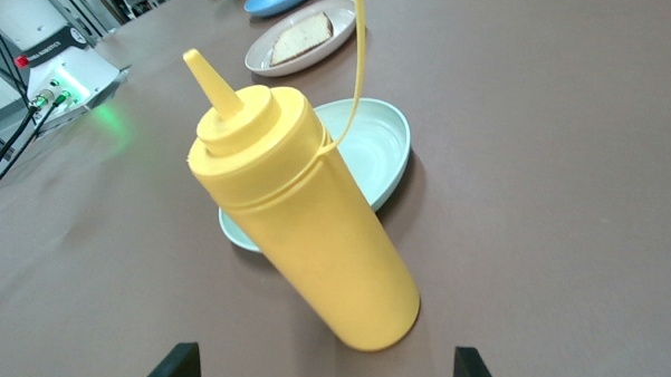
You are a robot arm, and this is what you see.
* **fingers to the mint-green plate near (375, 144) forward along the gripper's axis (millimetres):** 264
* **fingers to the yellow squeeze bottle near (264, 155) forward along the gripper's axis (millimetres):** 21
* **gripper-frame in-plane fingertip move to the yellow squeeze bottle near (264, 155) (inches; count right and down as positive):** -1.1, -3.0
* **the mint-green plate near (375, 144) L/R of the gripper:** right
